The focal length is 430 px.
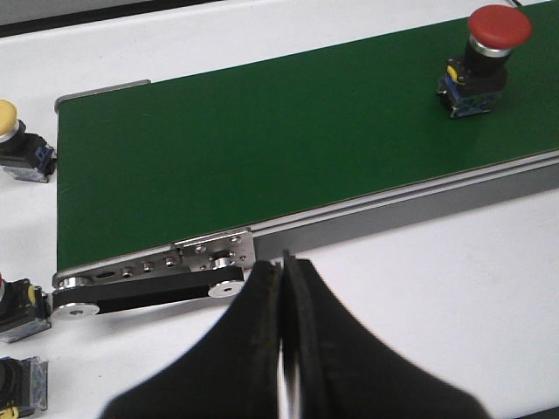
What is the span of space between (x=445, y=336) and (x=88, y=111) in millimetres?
326

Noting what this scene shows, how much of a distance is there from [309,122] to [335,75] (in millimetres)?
55

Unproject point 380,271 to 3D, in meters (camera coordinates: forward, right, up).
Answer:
(0.346, 0.081, -0.066)

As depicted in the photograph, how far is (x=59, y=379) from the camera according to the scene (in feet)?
1.022

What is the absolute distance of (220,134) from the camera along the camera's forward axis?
1.084 ft

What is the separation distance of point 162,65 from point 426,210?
0.315 meters

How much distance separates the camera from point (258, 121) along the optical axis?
1.103ft

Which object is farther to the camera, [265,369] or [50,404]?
[50,404]

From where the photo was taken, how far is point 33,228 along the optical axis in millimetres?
372

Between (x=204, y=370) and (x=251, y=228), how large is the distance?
233 millimetres

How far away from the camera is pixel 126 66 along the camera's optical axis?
470mm

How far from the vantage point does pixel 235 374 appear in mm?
61

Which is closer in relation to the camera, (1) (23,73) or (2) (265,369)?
(2) (265,369)

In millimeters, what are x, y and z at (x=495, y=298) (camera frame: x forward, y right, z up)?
(332, 166, -84)

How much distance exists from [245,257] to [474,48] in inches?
8.45

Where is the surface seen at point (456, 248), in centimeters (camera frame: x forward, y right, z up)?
(35.4, 14.5, -4.8)

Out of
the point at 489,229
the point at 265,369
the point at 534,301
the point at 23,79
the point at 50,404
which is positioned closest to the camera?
the point at 265,369

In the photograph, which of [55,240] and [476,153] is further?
[55,240]

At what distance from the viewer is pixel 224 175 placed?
1.022ft

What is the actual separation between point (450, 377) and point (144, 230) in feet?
0.778

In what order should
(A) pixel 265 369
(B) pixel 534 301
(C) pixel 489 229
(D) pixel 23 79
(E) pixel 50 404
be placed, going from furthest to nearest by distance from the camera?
(D) pixel 23 79, (C) pixel 489 229, (B) pixel 534 301, (E) pixel 50 404, (A) pixel 265 369

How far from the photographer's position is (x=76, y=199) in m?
0.305

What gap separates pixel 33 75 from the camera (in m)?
0.466
